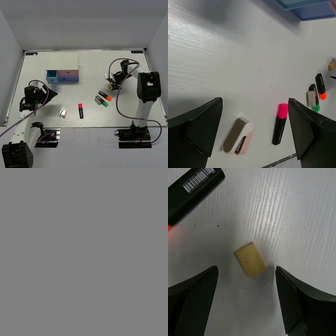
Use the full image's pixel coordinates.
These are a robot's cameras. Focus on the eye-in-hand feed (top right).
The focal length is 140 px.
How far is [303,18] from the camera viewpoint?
301mm

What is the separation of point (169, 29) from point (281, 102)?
260 millimetres

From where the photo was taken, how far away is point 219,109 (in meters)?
0.145

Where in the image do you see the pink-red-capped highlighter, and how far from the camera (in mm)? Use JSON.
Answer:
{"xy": [279, 123], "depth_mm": 325}

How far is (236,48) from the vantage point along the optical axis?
0.730 feet

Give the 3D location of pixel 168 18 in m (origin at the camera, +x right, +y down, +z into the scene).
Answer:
(-0.094, -0.074, 0.160)

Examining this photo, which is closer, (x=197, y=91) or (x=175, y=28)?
(x=175, y=28)

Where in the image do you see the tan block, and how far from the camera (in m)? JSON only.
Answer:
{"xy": [331, 66], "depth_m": 0.459}

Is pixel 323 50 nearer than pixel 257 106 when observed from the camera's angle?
No

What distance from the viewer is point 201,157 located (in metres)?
0.099

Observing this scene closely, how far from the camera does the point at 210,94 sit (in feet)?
0.691

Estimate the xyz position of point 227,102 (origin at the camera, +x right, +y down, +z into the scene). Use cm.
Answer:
(-4.0, 3.2, 23.3)

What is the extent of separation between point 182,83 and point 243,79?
0.097 m

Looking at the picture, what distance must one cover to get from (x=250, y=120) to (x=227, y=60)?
0.129 metres

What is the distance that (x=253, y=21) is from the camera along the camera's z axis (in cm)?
23.3

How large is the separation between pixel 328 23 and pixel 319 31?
0.059 meters

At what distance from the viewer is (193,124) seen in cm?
8.7

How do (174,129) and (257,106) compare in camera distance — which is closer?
(174,129)

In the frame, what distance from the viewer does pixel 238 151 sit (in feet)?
0.801
